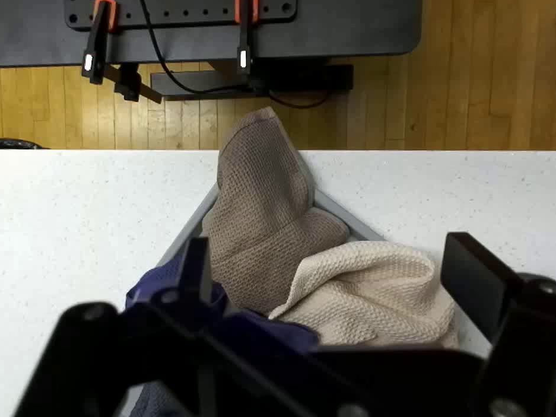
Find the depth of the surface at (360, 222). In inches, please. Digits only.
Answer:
20.2
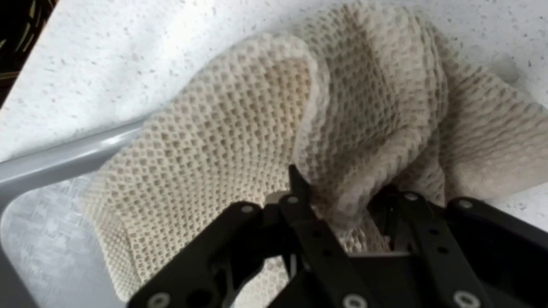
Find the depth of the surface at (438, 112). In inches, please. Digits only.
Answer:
5.2
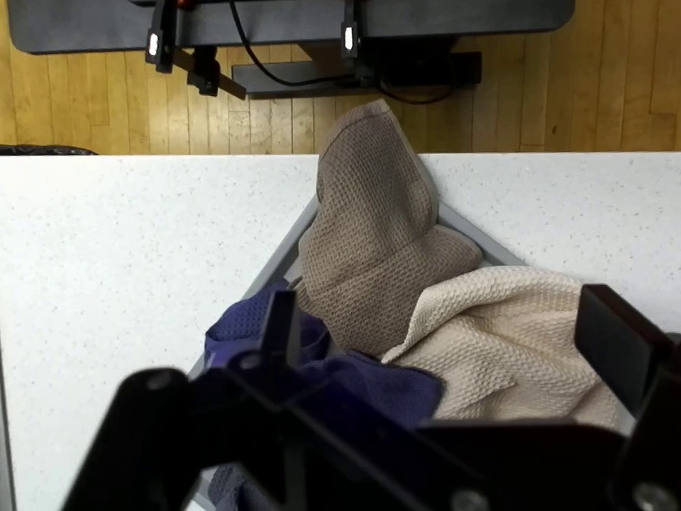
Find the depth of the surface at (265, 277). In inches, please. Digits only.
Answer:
20.3
